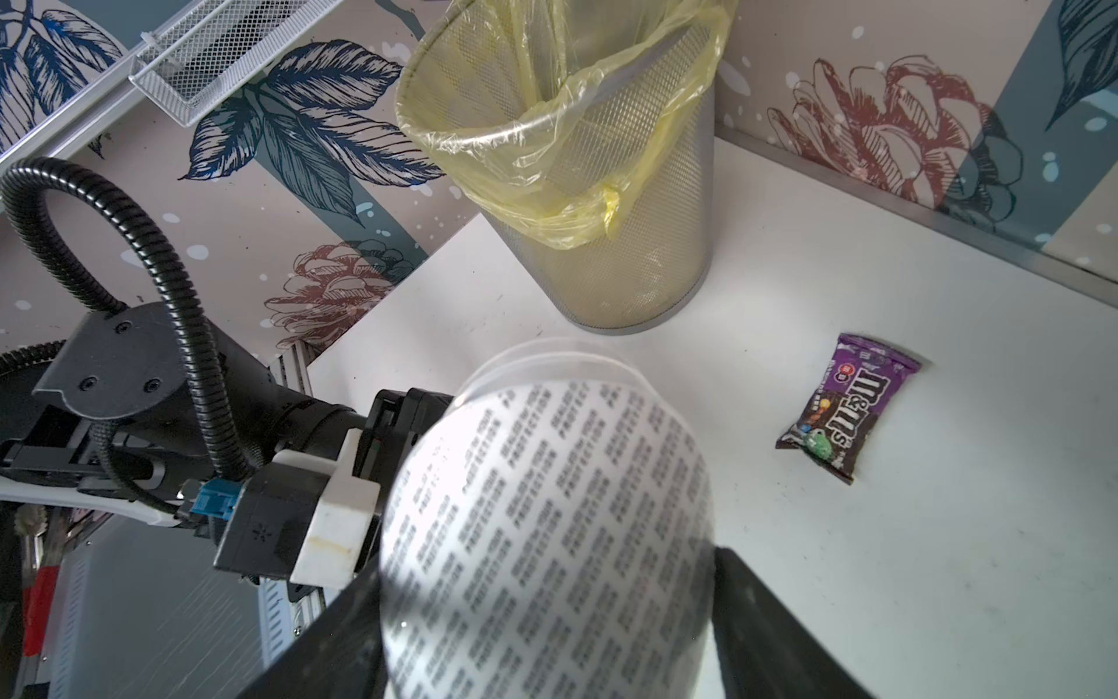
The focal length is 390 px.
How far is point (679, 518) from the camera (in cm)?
8.0
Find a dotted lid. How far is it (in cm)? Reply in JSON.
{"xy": [543, 534], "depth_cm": 7.3}
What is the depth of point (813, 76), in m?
0.444
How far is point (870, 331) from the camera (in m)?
0.371
